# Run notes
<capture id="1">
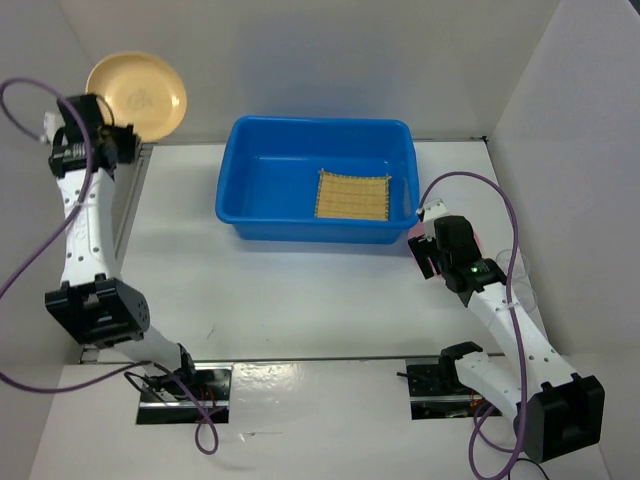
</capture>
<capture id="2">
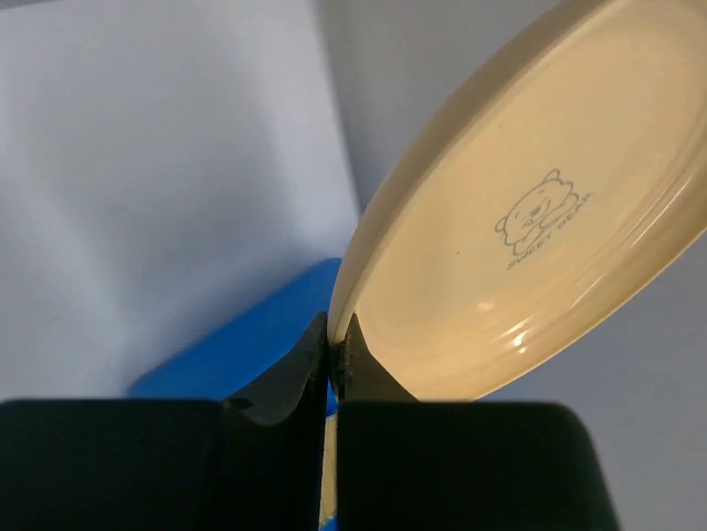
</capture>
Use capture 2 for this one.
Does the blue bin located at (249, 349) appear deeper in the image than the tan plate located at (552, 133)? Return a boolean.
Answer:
true
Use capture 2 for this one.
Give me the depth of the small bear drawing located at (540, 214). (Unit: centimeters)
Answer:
17 cm
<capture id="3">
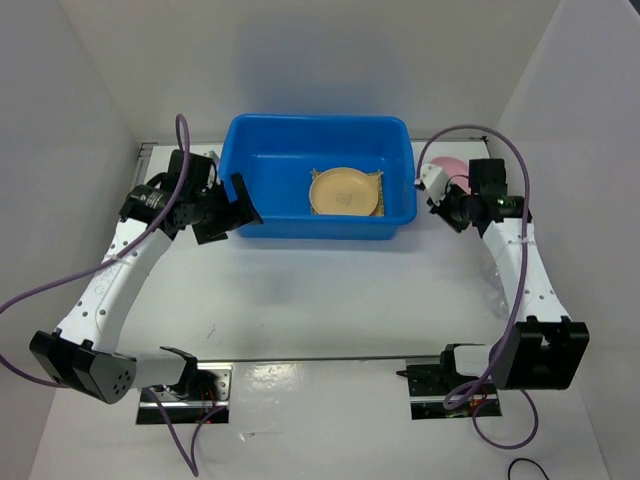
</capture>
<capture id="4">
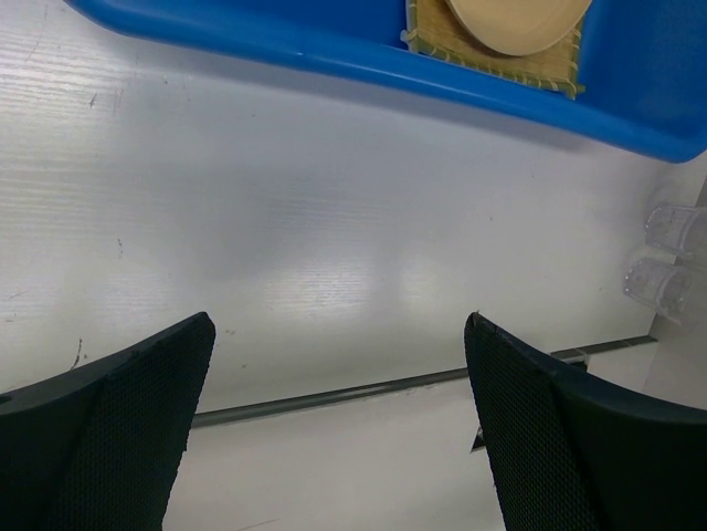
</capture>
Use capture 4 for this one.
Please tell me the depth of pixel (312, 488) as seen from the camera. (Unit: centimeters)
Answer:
50 cm
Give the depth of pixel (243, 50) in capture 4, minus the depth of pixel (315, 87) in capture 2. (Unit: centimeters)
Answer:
-31 cm
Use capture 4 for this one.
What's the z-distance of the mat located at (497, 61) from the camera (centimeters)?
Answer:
41 cm
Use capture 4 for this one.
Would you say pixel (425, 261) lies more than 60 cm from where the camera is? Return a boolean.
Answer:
false
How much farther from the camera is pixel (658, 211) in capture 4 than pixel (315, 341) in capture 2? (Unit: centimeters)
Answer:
51 cm
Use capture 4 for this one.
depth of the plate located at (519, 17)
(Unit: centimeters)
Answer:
39 cm
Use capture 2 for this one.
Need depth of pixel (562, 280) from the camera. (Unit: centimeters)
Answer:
22 cm
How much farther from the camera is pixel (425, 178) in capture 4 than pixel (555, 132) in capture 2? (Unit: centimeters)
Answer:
30 cm
